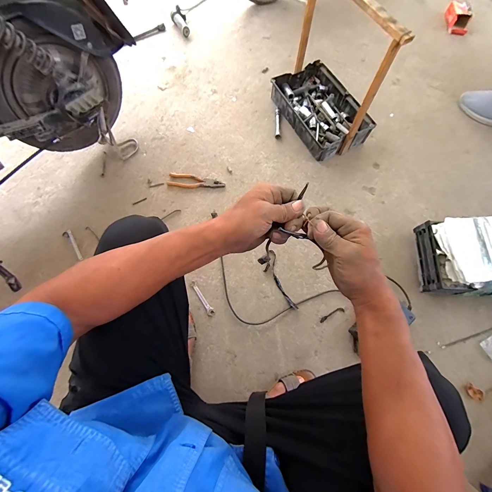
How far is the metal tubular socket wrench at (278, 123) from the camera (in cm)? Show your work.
Opposite edges: (278, 107), (277, 139)
True size across the view ≈ 11.9 cm
Size in the image = sqrt((278 - 277)^2 + (139 - 107)^2) = 32 px
Focal length ≈ 250 px
Depth = focal length * true size / size in the image = 250 * 11.9 / 32 = 93.0 cm
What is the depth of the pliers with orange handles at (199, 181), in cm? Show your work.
Opposite edges: (167, 181), (225, 186)
True size across the view ≈ 20.2 cm
Size in the image = sqrt((225 - 167)^2 + (186 - 181)^2) = 58 px
Depth = focal length * true size / size in the image = 250 * 20.2 / 58 = 87.1 cm
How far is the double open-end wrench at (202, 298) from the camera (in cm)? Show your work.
Opposite edges: (192, 281), (212, 315)
True size across the view ≈ 12.0 cm
Size in the image = sqrt((212 - 192)^2 + (315 - 281)^2) = 39 px
Depth = focal length * true size / size in the image = 250 * 12.0 / 39 = 76.9 cm
